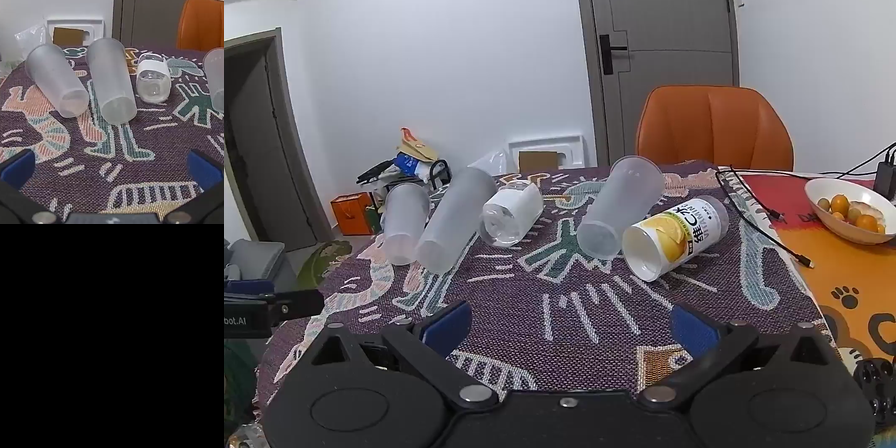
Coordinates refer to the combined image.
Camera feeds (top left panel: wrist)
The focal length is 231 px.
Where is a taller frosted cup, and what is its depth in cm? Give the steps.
Position in the image: (112, 81)
Edge pixels: (93, 85), (130, 77)
Size in pixels = √((130 - 93)² + (85 - 77)²) = 38 px
Physical size ≈ 6.3 cm
Depth = focal length · physical size / size in pixels = 231 · 6.3 / 38 = 38.3 cm
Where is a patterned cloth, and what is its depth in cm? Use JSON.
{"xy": [115, 143], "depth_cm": 32.5}
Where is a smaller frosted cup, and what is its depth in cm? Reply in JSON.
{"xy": [222, 84], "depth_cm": 39.1}
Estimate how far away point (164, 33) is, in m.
1.840
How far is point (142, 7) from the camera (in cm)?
172.0
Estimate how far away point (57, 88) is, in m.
0.348
